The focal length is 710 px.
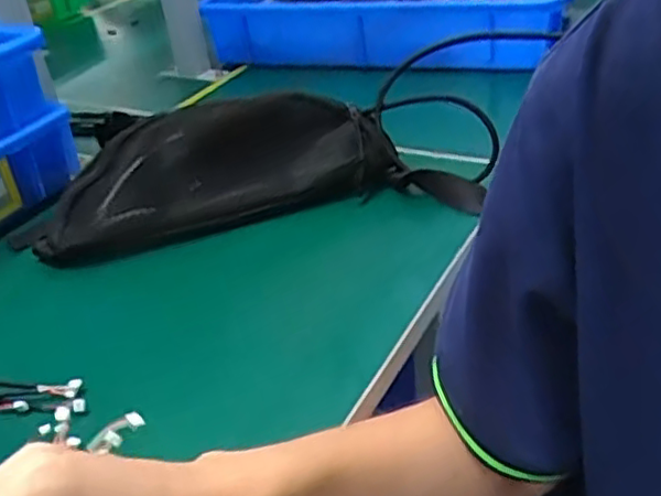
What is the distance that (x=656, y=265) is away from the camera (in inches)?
9.62

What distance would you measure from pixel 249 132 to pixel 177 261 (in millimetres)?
120

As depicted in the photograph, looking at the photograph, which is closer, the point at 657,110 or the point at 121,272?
the point at 657,110

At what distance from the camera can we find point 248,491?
284 mm

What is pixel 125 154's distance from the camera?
56.8 cm

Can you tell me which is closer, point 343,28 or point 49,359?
point 49,359

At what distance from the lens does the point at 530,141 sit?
0.877 ft

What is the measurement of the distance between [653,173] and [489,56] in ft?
1.745

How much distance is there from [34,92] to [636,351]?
52.2 centimetres

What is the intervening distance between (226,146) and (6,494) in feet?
1.265

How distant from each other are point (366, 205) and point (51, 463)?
38.7 cm

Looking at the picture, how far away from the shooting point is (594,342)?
0.274 m

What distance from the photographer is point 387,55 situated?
3.141 feet

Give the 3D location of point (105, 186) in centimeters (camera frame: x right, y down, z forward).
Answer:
(-17.8, -4.8, 56.5)

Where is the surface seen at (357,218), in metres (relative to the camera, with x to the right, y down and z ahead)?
(0.023, -0.025, 0.598)

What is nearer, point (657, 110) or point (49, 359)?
point (657, 110)

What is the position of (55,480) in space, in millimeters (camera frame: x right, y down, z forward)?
(-89, 75, 232)

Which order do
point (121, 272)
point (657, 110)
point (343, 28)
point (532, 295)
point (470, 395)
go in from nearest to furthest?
point (657, 110) → point (532, 295) → point (470, 395) → point (121, 272) → point (343, 28)

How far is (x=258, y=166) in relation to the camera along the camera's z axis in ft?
1.920

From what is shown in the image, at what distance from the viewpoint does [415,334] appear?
465 millimetres

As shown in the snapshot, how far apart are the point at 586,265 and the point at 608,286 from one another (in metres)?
0.011

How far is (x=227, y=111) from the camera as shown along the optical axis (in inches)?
22.29

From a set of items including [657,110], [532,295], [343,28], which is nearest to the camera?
[657,110]
